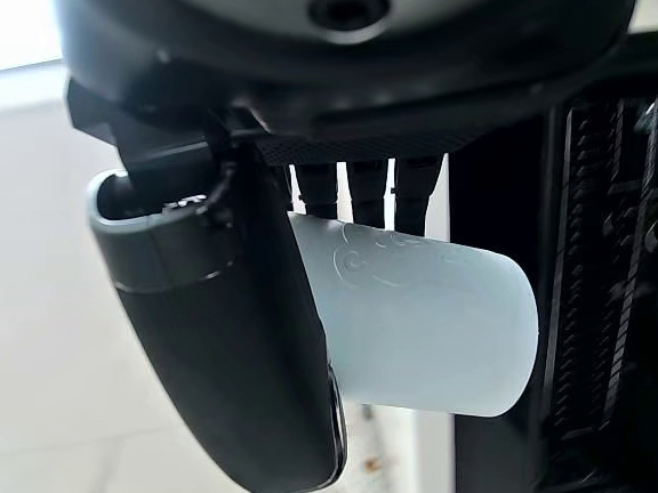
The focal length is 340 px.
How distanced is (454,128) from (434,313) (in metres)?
0.07

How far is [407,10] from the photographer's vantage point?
0.05 m

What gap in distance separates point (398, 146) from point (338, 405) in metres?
0.07

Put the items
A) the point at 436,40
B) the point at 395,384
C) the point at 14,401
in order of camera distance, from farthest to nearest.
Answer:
the point at 14,401
the point at 395,384
the point at 436,40

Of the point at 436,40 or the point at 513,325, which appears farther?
the point at 513,325

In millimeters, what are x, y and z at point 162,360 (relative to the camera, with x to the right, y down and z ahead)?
(-36, 25, 74)

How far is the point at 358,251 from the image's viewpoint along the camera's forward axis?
0.404 feet

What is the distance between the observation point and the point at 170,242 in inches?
2.43

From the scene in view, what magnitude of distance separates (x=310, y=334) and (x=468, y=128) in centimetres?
5.7

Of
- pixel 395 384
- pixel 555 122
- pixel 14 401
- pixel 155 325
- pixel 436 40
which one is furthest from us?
pixel 14 401

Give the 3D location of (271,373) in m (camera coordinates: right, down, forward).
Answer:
(-0.013, 0.029, 0.077)

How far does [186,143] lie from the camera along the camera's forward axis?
5.9 cm

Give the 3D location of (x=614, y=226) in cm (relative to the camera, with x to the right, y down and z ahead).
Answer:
(30.2, -2.1, 37.0)

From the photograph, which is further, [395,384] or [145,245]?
[395,384]

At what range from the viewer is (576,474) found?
440 mm

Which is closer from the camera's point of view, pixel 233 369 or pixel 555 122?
pixel 233 369

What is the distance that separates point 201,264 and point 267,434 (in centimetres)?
4.6

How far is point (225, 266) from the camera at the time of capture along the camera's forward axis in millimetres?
63

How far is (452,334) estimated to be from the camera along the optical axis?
0.396 ft

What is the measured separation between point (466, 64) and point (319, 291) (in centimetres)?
7.9

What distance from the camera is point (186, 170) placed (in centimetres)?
6.1

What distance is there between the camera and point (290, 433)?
0.08 m
